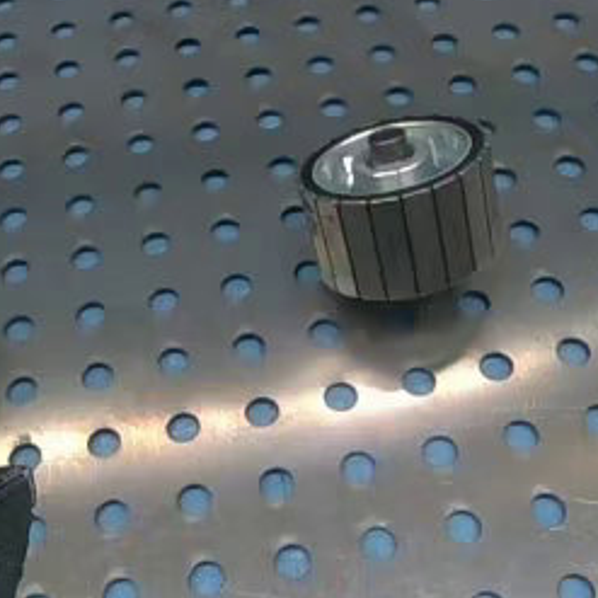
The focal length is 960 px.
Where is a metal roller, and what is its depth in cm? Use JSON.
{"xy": [395, 192], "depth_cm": 20.9}
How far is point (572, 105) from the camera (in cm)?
25.6
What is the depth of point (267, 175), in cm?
25.3
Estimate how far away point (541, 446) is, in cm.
20.6
